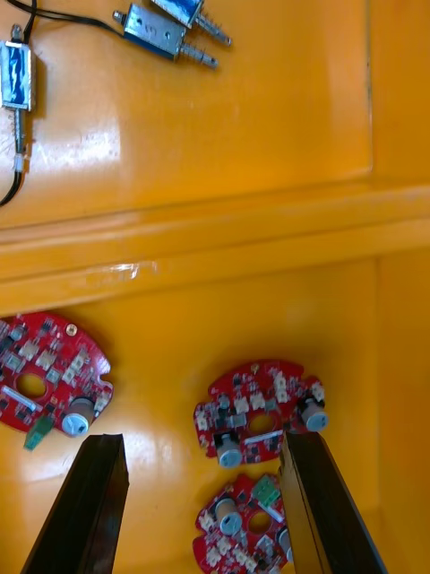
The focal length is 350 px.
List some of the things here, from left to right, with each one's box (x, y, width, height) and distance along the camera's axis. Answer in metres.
red circuit board: [0, 312, 113, 119]; 0.215 m
yellow plastic bin: [0, 0, 430, 574]; 0.155 m
red circuit board: [193, 474, 95, 100]; 0.271 m
red circuit board: [194, 361, 130, 103]; 0.236 m

